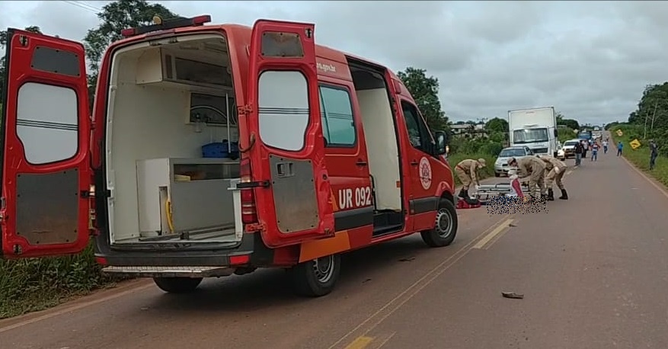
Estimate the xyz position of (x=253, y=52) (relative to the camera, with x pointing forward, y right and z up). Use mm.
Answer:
(5594, -702, 1063)

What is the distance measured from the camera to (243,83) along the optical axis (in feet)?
18.9

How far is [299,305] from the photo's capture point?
6434 millimetres

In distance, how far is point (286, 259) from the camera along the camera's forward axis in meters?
6.07

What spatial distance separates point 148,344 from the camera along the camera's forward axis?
5.31 m

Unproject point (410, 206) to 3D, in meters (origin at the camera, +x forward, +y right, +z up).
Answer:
(8.57, 1.02, -0.43)

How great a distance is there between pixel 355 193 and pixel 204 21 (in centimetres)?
244

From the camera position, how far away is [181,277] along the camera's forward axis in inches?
263

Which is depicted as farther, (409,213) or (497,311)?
(409,213)

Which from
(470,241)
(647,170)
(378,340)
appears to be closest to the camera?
(378,340)

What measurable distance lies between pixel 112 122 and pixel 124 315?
77.0 inches

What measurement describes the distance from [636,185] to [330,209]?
19599 mm

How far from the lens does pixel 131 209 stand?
6812mm

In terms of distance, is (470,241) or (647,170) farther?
(647,170)

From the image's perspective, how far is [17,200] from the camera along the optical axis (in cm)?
554

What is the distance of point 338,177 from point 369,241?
3.41 feet

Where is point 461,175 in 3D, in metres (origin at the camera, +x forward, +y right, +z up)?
(16.42, 3.27, -0.03)

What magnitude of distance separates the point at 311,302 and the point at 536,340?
7.69 ft

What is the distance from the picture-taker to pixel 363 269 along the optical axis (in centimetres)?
828

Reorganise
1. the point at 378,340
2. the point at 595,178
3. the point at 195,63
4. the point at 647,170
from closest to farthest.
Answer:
the point at 378,340 < the point at 195,63 < the point at 595,178 < the point at 647,170

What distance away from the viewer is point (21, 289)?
23.9 ft

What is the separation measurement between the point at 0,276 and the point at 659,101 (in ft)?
279

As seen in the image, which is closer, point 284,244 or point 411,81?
point 284,244
